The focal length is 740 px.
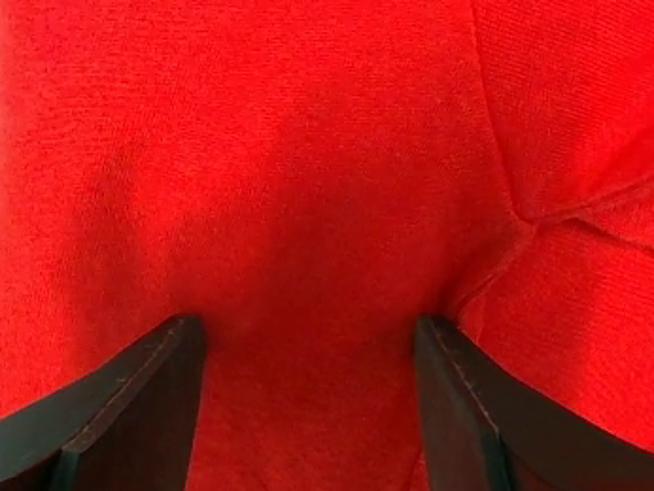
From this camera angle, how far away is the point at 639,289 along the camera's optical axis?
14.0 centimetres

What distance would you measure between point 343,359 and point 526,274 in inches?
1.55

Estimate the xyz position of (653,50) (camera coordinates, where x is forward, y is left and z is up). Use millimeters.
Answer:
(124, -55, 33)

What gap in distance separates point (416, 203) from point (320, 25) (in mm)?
36

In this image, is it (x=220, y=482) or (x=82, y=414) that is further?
(x=220, y=482)

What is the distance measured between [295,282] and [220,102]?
36 mm

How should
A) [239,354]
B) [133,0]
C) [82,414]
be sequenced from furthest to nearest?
[239,354] > [133,0] > [82,414]

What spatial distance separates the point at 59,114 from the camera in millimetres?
132

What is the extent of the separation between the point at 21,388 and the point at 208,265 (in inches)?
1.84

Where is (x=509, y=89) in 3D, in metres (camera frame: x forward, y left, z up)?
(0.128, -0.032, 0.027)

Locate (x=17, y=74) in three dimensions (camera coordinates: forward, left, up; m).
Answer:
(0.131, 0.055, 0.030)

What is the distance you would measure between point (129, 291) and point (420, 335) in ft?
0.19

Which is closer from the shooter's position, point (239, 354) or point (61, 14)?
point (61, 14)

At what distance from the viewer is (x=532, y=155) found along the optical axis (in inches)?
5.15

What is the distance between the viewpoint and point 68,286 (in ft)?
0.47

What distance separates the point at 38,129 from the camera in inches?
5.23

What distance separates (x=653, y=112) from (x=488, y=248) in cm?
3.7

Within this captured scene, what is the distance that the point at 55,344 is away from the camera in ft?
0.48

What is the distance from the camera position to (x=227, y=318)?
146 millimetres

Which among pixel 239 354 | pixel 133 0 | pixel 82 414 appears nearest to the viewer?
pixel 82 414

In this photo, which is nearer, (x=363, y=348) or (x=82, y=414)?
(x=82, y=414)

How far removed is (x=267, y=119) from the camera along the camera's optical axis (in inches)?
5.24

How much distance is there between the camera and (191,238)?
0.14 metres
